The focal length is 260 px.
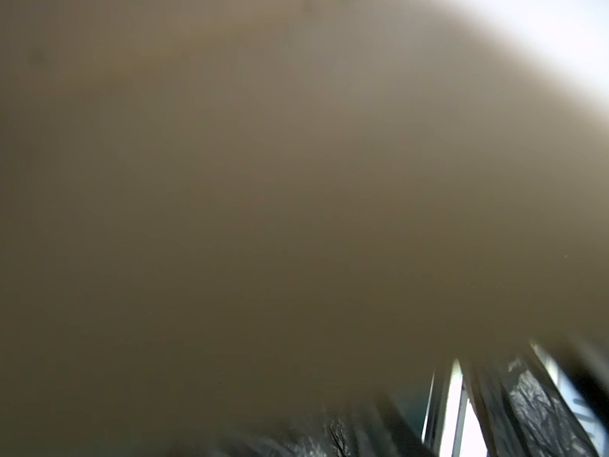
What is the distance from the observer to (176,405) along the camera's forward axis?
0.049 m

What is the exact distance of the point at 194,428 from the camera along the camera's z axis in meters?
0.065

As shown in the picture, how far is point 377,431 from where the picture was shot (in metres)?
0.063

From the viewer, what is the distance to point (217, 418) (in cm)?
5.0

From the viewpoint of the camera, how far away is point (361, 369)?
0.057 metres

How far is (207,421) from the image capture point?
2.16 inches
